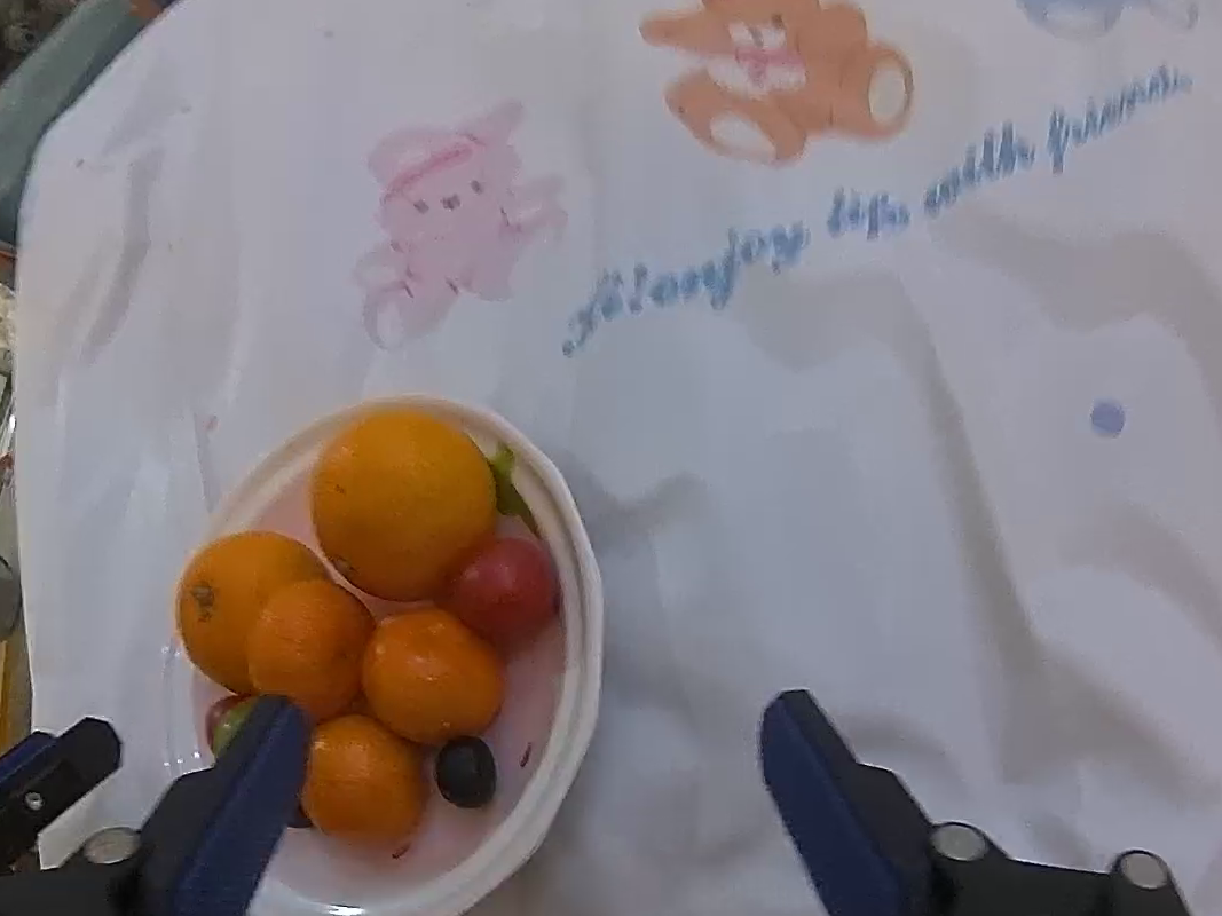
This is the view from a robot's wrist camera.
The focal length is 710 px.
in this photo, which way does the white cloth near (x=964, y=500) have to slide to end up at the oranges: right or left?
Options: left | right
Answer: left
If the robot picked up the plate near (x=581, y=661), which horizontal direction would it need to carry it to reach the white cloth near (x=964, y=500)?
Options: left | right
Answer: right
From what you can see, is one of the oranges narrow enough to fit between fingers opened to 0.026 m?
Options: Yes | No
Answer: No
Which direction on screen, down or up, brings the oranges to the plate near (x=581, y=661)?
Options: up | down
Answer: down
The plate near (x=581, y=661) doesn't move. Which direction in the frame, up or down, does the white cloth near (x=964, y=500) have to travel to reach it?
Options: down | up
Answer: down
